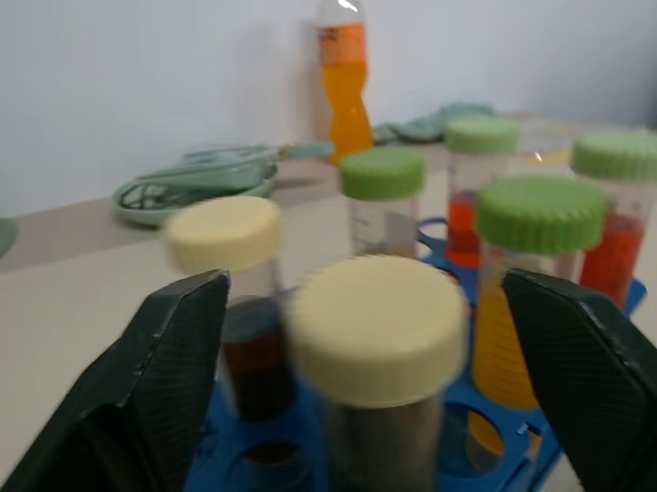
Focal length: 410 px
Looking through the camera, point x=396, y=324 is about 8.1 centimetres away.
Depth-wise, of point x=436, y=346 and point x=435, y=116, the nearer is point x=436, y=346.
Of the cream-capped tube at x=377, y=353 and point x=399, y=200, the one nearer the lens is the cream-capped tube at x=377, y=353.
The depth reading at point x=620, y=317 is 6.7 centimetres.
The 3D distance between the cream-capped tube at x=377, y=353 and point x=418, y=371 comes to 1.0 centimetres.
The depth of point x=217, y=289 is 9.4 centimetres.
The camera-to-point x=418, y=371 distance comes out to 7.7 centimetres.
